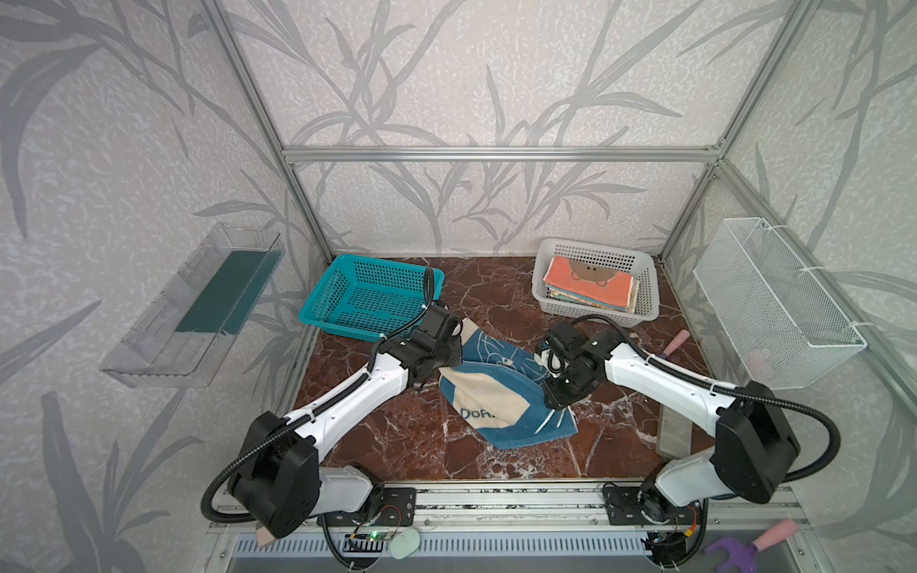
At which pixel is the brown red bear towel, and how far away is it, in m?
(603, 281), 1.107 m
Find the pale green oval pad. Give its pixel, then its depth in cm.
(405, 541), 70.3 cm
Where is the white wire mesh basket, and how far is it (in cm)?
(770, 326), 80.7 cm
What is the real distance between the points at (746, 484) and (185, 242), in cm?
100.2
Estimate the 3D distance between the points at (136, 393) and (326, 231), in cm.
71.5
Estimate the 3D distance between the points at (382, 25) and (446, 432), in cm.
93.9
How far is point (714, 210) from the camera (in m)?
1.04
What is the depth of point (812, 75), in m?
0.73
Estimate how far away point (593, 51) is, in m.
0.81
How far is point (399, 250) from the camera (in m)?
1.29
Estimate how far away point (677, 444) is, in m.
0.81
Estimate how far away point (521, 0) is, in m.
0.73
